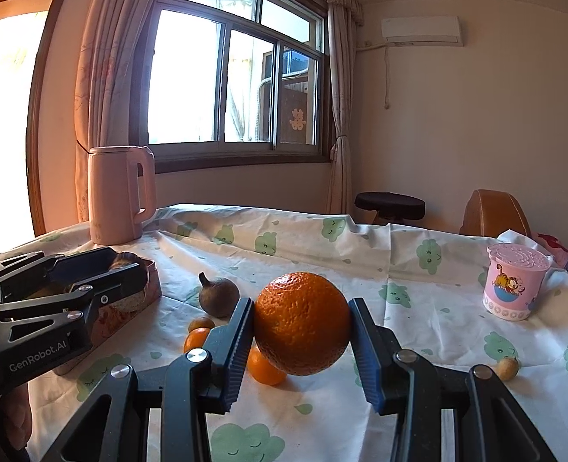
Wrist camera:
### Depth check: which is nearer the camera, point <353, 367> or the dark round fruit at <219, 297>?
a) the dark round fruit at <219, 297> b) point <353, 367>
b

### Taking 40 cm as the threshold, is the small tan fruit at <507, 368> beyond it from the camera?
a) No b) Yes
a

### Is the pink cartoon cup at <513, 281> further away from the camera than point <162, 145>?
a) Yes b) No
b

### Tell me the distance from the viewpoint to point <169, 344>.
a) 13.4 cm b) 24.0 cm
b

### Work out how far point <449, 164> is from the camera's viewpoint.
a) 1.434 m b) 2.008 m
b

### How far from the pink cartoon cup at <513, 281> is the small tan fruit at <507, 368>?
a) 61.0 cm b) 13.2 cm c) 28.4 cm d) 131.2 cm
b

